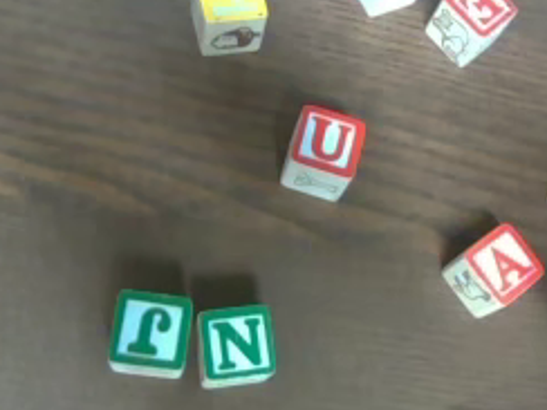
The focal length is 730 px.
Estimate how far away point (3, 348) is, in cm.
30.9
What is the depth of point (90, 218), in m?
0.33
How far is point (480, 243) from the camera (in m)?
0.33
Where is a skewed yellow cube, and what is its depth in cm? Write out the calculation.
Pixel: (229, 1)
Edge pixels: (193, 10), (267, 10)
Size in the image = 267 − 193 = 74 px
Physical size ≈ 3.4 cm
Depth = focal length × physical size ÷ size in the image = 730 × 3.4 ÷ 74 = 33.5 cm
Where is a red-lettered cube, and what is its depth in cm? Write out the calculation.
Pixel: (494, 272)
Edge pixels: (461, 297), (529, 246)
Size in the image = √((529 − 461)² + (297 − 246)²) = 85 px
Physical size ≈ 3.9 cm
Depth = focal length × physical size ÷ size in the image = 730 × 3.9 ÷ 85 = 33.5 cm
